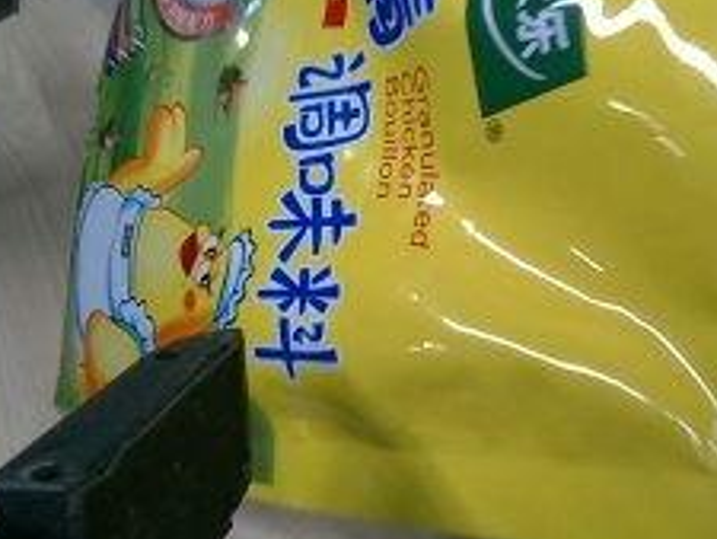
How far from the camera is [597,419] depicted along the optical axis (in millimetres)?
72

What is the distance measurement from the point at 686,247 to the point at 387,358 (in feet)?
0.13

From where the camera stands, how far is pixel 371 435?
94 mm

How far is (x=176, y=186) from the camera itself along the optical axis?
146 millimetres

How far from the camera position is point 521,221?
8.3 centimetres

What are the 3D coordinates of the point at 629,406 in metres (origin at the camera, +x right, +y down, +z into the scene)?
(0.029, 0.015, 0.070)

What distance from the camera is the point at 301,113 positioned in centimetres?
11.3

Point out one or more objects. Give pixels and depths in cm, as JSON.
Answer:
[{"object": "pouch", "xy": [568, 215], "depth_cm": 7.9}]

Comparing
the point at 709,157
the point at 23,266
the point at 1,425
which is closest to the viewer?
the point at 709,157

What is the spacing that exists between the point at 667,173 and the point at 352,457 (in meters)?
0.06

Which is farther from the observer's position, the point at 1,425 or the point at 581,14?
the point at 1,425

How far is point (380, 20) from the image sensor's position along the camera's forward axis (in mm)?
102

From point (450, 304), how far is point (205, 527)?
0.04 m

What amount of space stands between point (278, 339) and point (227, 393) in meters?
0.02

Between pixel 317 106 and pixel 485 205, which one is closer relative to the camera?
pixel 485 205

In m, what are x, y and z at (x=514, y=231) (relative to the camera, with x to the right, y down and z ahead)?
(0.019, -0.005, 0.083)

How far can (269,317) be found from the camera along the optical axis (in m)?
0.11

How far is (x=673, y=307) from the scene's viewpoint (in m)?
0.07
